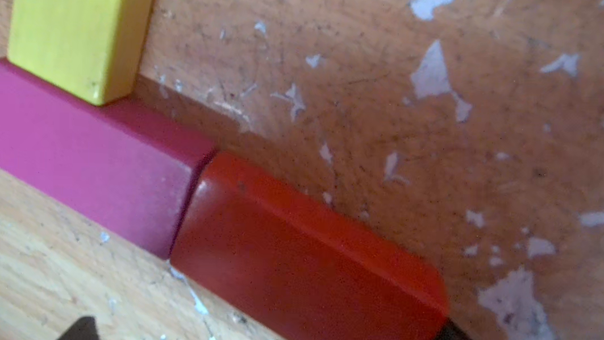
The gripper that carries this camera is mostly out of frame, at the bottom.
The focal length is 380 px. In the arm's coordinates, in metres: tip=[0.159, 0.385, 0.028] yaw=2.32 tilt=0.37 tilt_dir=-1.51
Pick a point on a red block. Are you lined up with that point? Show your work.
Red block: pixel (353, 298)
Going straight down, the gripper lands at: (263, 336)
Gap right in the image ≈ 0.021 m
Gap up in the image ≈ 0.016 m
Image right, in the arm's axes = (cos(yaw), sin(yaw)) = (cos(2.32), sin(2.32)) = (-0.681, 0.732)
Image up, in the arm's axes = (-sin(yaw), cos(yaw)) = (-0.732, -0.681)
Move = gap right * image right + gap up * image up = 0.021 * (-0.681, 0.732) + 0.016 * (-0.732, -0.681) = (-0.026, 0.004) m
New position = tip + move = (0.159, 0.385) + (-0.026, 0.004) = (0.133, 0.389) m
Distance to move = sqrt((-0.026)^2 + 0.004^2) = 0.026 m
Lined up (within 0.02 m)? 0.026 >= 0.02, so no
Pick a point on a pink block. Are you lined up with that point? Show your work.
Pink block: pixel (115, 160)
Going straight down, the gripper lands at: (263, 336)
Gap right in the image ≈ -0.037 m
Gap up in the image ≈ 0.040 m
Image right, in the arm's axes = (cos(yaw), sin(yaw)) = (cos(2.32), sin(2.32)) = (-0.681, 0.732)
Image up, in the arm's axes = (-sin(yaw), cos(yaw)) = (-0.732, -0.681)
Move = gap right * image right + gap up * image up = -0.037 * (-0.681, 0.732) + 0.040 * (-0.732, -0.681) = (-0.004, -0.054) m
New position = tip + move = (0.159, 0.385) + (-0.004, -0.054) = (0.155, 0.331) m
Distance to move = sqrt((-0.004)^2 + (-0.054)^2) = 0.054 m
Lined up (within 0.02 m)? 0.054 >= 0.02, so no
